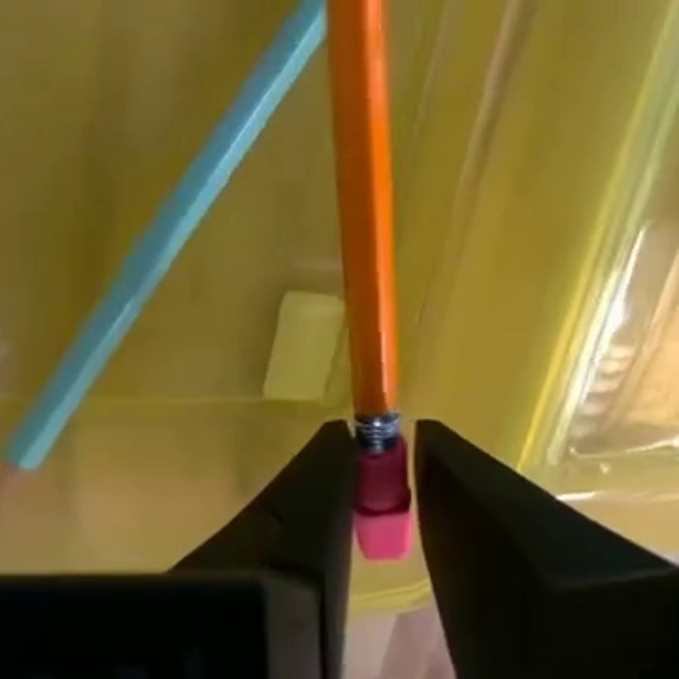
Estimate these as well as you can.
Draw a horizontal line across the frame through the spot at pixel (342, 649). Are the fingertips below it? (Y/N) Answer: N.
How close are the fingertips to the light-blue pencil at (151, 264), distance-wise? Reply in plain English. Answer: Straight-line range from the fingertips to the light-blue pencil at (151, 264): 5.3 centimeters.
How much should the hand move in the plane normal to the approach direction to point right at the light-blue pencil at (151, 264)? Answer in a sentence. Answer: The sideways and vertical offset from the gripper's axis to the light-blue pencil at (151, 264) is 4.3 centimeters to the left and 3.0 centimeters up.
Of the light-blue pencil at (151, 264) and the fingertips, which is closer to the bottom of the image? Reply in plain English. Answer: The fingertips are closer to the bottom edge than the light-blue pencil at (151, 264).
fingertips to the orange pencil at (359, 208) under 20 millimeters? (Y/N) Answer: N.
